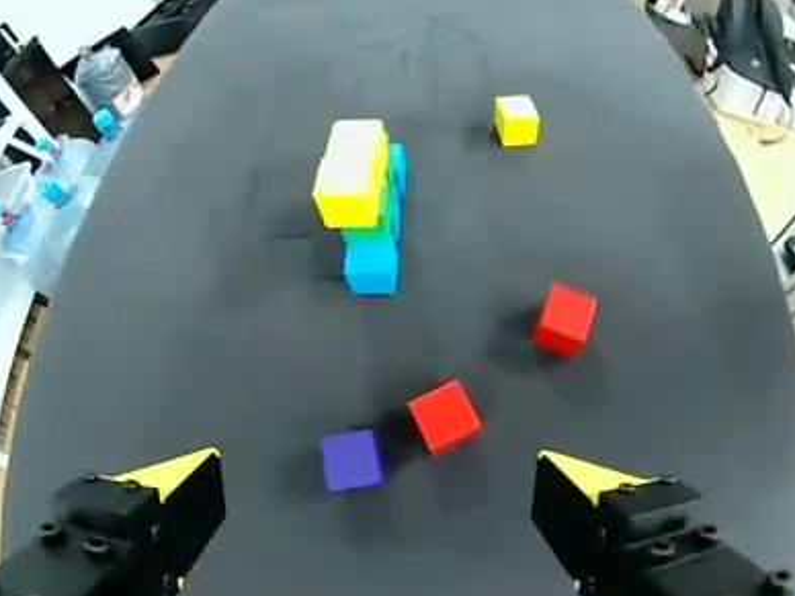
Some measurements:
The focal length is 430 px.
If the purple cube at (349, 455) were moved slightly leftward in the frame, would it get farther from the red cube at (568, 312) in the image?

Yes.

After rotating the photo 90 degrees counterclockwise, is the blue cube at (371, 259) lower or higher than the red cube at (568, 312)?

Lower.

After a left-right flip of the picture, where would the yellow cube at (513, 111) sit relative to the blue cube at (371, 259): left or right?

Left.

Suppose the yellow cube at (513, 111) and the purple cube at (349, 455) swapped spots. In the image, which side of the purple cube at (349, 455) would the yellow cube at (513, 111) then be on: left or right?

Left.

